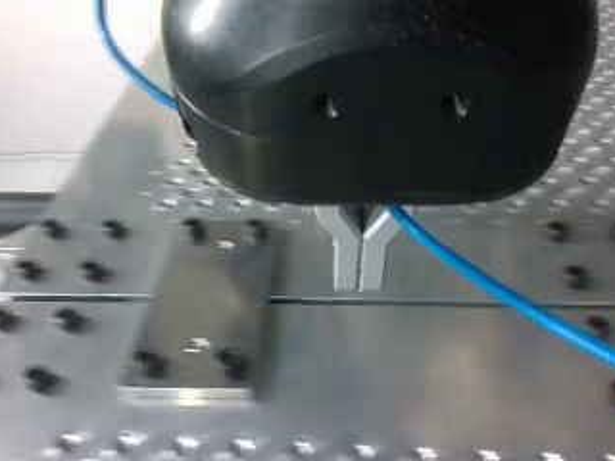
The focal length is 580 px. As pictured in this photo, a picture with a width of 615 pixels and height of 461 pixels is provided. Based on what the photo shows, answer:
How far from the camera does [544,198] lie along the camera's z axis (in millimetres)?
294

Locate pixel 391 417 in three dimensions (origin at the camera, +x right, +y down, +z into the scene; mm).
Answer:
(29, 65, 201)

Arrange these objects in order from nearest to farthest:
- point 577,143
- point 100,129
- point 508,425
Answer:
point 508,425 < point 577,143 < point 100,129

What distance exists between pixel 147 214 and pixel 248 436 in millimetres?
145

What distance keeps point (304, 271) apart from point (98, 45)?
1357mm

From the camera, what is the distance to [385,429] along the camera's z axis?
0.197 meters

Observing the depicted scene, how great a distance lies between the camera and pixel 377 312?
0.786 feet

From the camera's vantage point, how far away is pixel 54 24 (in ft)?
4.611

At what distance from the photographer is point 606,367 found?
0.212m

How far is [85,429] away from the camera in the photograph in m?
0.204

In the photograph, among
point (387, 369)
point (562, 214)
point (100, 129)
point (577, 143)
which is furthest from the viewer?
point (100, 129)

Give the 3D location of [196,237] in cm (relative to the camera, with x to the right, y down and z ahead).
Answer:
(-5.2, 0.3, 27.7)

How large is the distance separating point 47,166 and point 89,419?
1.576m

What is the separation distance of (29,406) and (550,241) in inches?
8.99

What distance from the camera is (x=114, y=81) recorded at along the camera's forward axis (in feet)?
4.897

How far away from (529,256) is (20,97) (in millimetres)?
1573

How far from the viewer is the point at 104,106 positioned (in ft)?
5.053

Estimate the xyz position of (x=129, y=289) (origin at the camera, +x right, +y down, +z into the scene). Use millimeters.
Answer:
(-78, 26, 259)

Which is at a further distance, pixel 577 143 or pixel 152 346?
pixel 577 143

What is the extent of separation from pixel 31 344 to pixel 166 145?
6.20 inches

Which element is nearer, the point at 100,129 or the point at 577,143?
the point at 577,143

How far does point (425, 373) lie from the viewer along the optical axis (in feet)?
0.703

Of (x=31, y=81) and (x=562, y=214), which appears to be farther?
(x=31, y=81)
